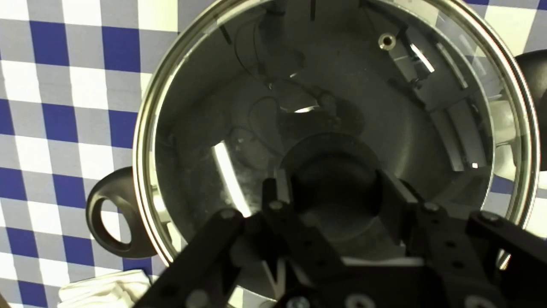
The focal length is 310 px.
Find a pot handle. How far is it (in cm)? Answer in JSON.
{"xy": [114, 187], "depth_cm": 25.4}
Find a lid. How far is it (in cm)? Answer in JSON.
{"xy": [380, 80], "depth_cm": 19.6}
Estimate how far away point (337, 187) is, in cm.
15.6
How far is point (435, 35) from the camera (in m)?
0.182
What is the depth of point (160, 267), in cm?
40.5
